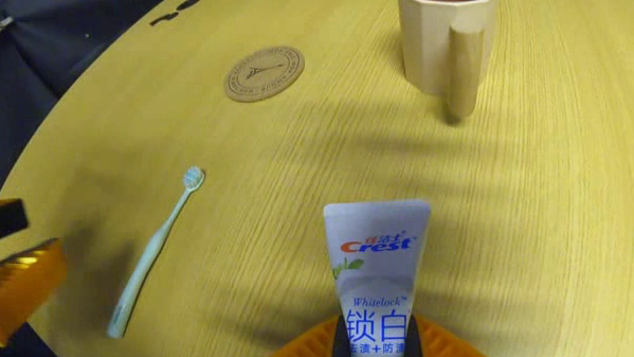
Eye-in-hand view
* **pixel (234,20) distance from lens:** 46.0cm.
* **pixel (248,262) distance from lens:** 24.0cm.
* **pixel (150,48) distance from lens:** 50.1cm.
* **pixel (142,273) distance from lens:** 25.7cm.
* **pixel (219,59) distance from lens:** 40.2cm.
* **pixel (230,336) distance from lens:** 21.3cm.
